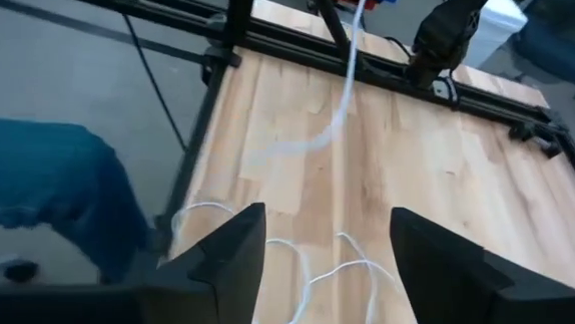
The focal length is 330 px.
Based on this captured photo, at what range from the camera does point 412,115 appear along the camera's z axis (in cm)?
59.3

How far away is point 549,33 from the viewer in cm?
179.2

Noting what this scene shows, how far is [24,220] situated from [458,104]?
75.2cm

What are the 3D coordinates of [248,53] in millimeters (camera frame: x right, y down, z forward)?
(-67, -189, 570)

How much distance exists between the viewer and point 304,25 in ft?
2.173

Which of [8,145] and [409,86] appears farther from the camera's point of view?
[409,86]

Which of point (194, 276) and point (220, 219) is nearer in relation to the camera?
point (194, 276)

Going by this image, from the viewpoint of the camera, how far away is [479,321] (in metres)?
0.061

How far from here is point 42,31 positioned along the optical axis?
4.772 feet

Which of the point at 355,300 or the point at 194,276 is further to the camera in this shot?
the point at 355,300

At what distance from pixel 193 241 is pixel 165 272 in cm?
31.4

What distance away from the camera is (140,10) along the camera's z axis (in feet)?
1.778

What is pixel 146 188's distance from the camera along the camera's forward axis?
1.169 metres

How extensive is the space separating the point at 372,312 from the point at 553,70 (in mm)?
1984

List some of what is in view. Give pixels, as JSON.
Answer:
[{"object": "cord", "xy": [306, 293]}]

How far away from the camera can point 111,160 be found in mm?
518

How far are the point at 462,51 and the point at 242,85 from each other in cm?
37.7

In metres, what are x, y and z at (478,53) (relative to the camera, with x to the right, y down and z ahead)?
(1.002, -0.568, 1.652)
